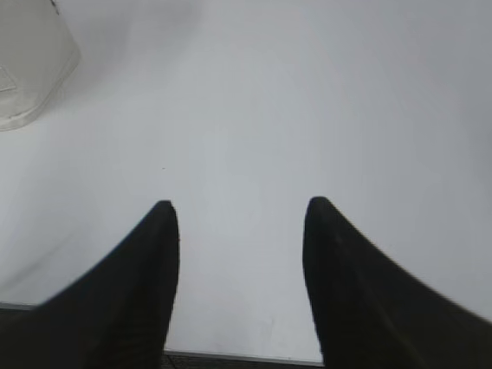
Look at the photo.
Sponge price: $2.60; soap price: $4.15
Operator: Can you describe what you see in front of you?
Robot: I see a mostly bare, pale grey surface with a dark strip along its lower edge. Two dark gripper fingers reach in from the bottom, and a pale, rounded object is partly visible in the top left corner.
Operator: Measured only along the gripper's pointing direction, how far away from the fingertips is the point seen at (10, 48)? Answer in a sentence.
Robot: Looking down the gripper's axis, the fingertips are behind the point seen at (10, 48) by 303 mm.
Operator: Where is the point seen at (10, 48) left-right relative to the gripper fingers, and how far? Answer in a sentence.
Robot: With respect to the gripper tips, the lateral displacement of the point seen at (10, 48) is 207 mm to the left.
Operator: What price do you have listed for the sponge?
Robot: The sponge is listed at $2.60.
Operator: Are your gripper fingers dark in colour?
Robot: Yes, they're dark.
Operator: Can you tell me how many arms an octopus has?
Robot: An octopus has eight arms.
